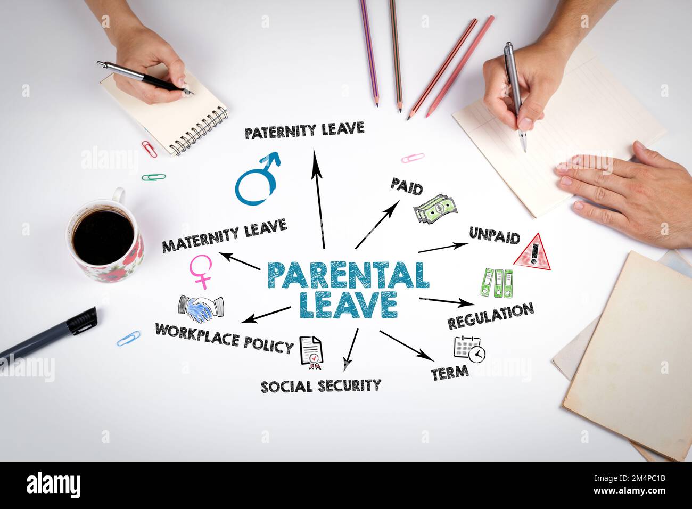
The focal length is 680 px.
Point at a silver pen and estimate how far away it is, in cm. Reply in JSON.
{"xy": [514, 87], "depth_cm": 87.9}
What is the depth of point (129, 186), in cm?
92.0
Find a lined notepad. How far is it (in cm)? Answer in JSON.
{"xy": [563, 131], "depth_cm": 94.2}
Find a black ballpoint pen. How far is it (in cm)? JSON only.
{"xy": [141, 77], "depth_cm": 87.5}
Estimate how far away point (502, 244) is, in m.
0.91
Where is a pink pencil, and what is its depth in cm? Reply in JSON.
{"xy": [459, 66], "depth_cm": 96.2}
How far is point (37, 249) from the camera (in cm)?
90.8
